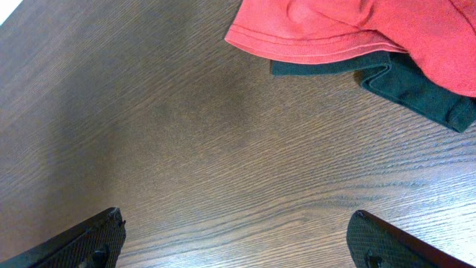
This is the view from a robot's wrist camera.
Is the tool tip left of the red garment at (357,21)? yes
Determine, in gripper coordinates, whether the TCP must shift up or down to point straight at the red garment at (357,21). up
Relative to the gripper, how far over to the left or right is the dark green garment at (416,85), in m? right: 0.137 metres
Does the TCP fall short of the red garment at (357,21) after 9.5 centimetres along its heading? yes
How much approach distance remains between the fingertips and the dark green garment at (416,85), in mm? around 109 millimetres
